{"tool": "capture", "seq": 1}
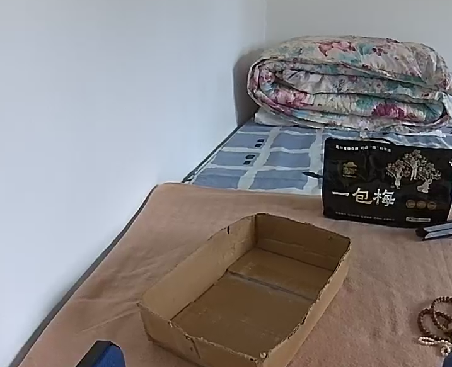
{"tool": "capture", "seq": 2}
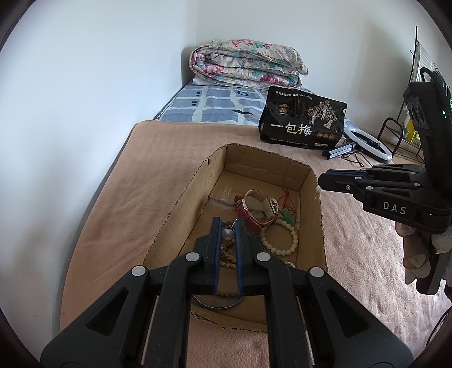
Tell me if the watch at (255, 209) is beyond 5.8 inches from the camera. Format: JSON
{"result": true}
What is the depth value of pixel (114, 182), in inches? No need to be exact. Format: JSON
{"result_in": 11}
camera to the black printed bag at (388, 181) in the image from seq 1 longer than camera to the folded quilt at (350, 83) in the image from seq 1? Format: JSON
{"result": false}
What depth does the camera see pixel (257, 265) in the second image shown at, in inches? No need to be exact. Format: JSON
{"result_in": 3}
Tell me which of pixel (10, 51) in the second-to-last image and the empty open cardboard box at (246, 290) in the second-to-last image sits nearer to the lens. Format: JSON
{"result": "pixel (10, 51) in the second-to-last image"}
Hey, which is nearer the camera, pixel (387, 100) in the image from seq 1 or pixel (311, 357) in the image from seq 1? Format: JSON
{"result": "pixel (311, 357) in the image from seq 1"}
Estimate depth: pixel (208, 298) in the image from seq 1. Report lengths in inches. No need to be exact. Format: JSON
{"result_in": 20}
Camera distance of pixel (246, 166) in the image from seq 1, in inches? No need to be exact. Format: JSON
{"result_in": 40}
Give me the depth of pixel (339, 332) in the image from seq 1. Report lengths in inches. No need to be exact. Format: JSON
{"result_in": 17}
